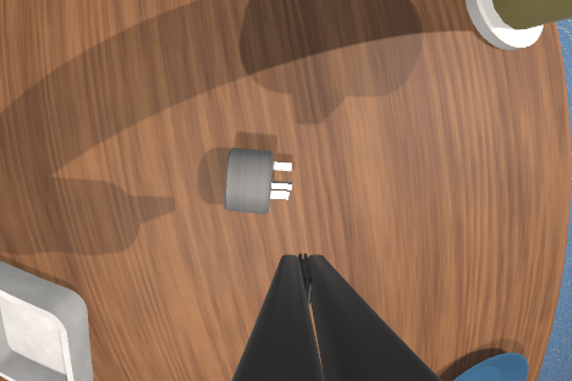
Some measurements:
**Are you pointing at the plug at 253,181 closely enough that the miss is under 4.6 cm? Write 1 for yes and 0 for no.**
1

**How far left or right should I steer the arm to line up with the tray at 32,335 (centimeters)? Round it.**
Left 29 cm

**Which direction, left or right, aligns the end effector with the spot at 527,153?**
Right

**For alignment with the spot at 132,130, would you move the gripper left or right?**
Left

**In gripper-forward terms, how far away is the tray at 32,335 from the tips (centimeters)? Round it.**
Approximately 14 cm

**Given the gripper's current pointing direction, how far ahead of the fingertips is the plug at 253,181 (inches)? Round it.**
Approximately 4 in

